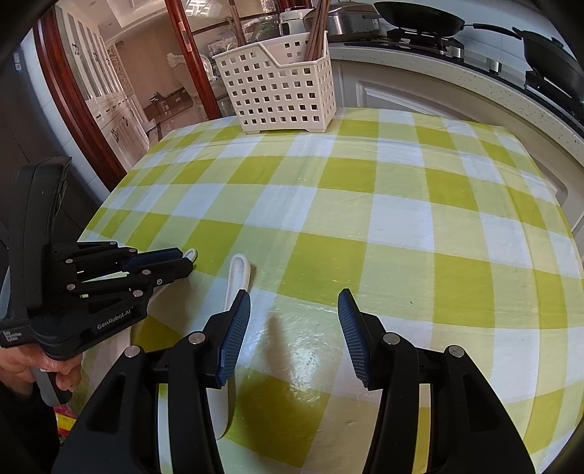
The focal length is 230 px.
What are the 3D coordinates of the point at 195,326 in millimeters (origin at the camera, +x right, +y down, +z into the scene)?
(-78, 68, 156)

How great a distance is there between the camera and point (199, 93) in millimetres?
1063

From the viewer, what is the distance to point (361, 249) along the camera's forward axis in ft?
0.557

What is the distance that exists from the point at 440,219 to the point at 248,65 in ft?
0.966

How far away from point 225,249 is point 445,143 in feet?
1.015

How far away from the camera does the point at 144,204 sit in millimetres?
286

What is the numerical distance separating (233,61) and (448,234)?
334 millimetres

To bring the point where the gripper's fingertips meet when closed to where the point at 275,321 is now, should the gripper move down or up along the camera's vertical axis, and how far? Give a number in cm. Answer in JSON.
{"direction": "down", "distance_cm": 1.9}

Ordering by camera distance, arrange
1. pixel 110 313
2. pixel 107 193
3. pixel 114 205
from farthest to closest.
pixel 107 193
pixel 114 205
pixel 110 313

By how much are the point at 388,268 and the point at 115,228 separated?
372 mm

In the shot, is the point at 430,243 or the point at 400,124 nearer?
the point at 430,243

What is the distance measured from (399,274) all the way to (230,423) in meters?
0.159

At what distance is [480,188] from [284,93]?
0.887ft

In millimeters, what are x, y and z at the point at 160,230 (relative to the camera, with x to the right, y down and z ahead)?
(-160, -12, 237)

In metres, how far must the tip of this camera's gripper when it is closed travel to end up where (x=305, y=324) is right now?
0.025

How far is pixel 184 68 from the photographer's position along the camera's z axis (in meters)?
1.512

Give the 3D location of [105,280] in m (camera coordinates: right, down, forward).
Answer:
(-0.129, 0.027, 0.112)

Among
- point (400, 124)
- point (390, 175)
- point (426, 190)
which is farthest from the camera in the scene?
point (400, 124)

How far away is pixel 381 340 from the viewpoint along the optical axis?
0.075m

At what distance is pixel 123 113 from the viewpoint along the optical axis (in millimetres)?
1738

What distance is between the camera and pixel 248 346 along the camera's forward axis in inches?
5.57

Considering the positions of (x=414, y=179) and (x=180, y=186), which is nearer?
(x=414, y=179)

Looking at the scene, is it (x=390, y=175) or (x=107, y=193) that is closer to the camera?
(x=390, y=175)

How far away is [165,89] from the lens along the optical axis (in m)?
3.682

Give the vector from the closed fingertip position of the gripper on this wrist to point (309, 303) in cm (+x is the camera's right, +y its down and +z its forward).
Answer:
(1.0, 0.7, 2.3)

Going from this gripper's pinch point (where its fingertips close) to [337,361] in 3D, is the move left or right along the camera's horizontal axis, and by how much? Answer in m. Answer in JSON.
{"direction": "right", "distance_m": 0.026}

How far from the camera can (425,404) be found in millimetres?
93
